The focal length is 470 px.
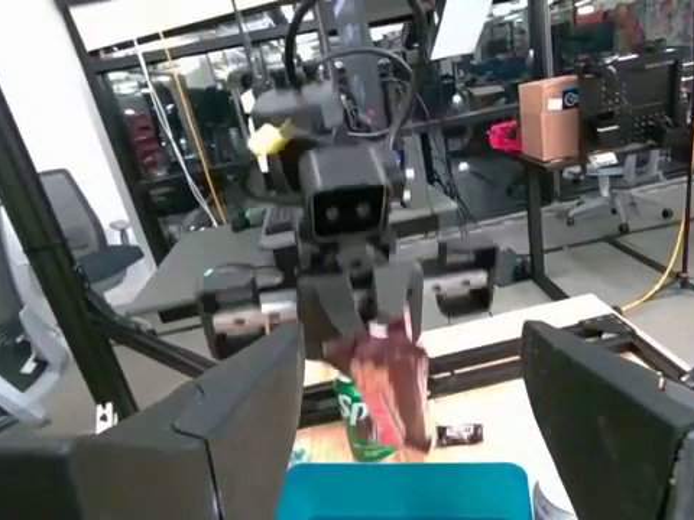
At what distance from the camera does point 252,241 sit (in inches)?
55.28

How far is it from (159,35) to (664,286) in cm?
367.4

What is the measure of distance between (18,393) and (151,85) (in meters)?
2.64

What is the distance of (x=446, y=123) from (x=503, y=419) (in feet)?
10.22

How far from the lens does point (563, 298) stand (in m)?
2.52

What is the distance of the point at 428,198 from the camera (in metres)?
1.16

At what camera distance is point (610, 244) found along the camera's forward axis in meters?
3.01

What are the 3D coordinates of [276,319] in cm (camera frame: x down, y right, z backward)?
(3.5, -4.0, -27.6)

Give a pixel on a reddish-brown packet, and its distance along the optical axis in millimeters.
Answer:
(388, 393), 199 millimeters

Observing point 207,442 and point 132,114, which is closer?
point 207,442

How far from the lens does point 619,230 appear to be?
10.451ft

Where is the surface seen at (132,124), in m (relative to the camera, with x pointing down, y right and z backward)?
(-1.022, -1.614, -3.643)

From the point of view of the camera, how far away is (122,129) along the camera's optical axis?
365.3cm

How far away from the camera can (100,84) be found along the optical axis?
140.70 inches

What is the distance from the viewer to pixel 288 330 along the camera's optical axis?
0.10 meters

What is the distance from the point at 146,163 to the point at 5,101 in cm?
345.7

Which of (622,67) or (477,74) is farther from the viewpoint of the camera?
(477,74)

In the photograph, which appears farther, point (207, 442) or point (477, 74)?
point (477, 74)
